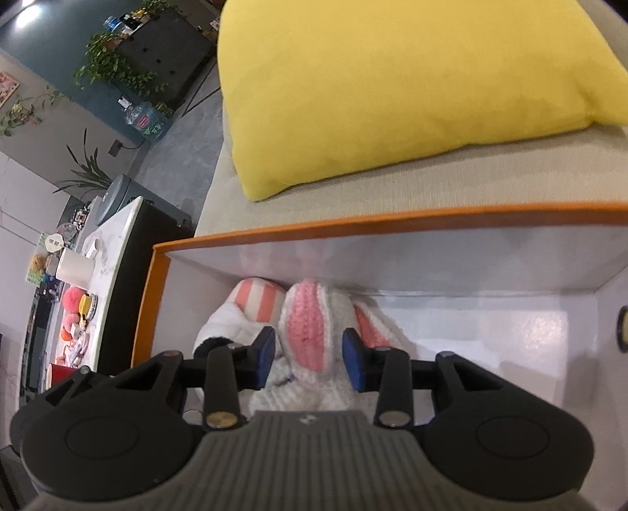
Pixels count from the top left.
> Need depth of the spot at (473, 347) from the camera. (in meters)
0.159 m.
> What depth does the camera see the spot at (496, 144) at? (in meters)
0.196 m.
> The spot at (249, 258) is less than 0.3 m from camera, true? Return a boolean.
True
